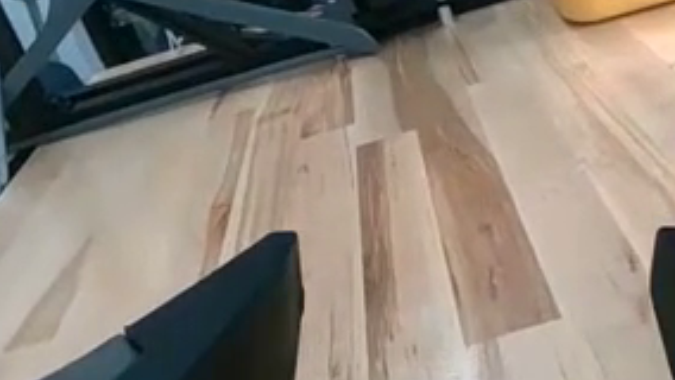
Estimate depth: point column 371, row 53.
[1] 70.9 centimeters [2] 121.4 centimeters
1
Q: distance between point column 234, row 238 and point column 274, row 43?
[1] 45.1 centimeters [2] 12.1 centimeters [3] 29.1 centimeters [4] 18.7 centimeters
3
Out of point column 143, row 157 and point column 514, row 96, which is closer in?
[1] point column 143, row 157 [2] point column 514, row 96
2
Which one's nearer, point column 274, row 43 or point column 234, row 238?
[1] point column 274, row 43 [2] point column 234, row 238
2
Between point column 143, row 157 and point column 635, row 141, what's the distance?
[1] 40.5 centimeters [2] 26.8 centimeters
1
Find the depth of point column 635, row 141.
[1] 74.7 centimeters [2] 44.0 centimeters
2
Now find how far point column 243, row 331 is from point column 514, row 96.
[1] 27.3 centimeters [2] 49.0 centimeters
2
how far away is point column 243, row 331 from the camera in this shot
[1] 5.1 centimeters [2] 13.0 centimeters [3] 8.1 centimeters [4] 20.8 centimeters
3
